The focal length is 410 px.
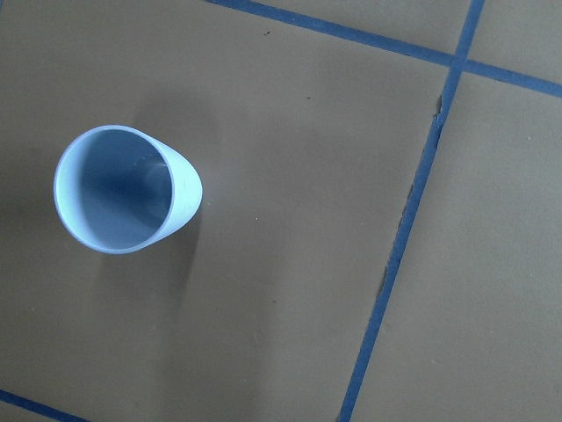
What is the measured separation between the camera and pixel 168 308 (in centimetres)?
35.9

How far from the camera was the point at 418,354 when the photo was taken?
34.4 centimetres

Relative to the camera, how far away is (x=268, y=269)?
351 mm

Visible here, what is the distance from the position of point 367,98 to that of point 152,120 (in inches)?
7.28

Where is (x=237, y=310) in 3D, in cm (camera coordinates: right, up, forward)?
(-3.9, -8.8, 35.4)

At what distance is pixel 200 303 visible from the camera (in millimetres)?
357

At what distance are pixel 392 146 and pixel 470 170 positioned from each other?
0.067 metres

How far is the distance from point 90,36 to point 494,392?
0.462 metres

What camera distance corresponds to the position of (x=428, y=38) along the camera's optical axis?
0.333 m

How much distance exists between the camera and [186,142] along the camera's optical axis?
1.153ft

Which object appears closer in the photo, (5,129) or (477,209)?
(477,209)

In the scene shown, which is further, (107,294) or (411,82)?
(107,294)

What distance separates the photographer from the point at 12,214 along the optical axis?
14.46 inches

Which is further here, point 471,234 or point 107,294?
point 107,294

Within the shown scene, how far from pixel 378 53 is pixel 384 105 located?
0.043 m

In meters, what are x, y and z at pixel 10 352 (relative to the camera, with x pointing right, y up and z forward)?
(-0.250, -0.132, 0.372)

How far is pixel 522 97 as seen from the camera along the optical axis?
32.9 cm

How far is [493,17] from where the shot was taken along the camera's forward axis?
32.8cm

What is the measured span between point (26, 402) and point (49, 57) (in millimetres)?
314

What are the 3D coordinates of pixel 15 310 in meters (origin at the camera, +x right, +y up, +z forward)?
(-0.244, -0.093, 0.370)

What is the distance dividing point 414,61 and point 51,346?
0.405 meters
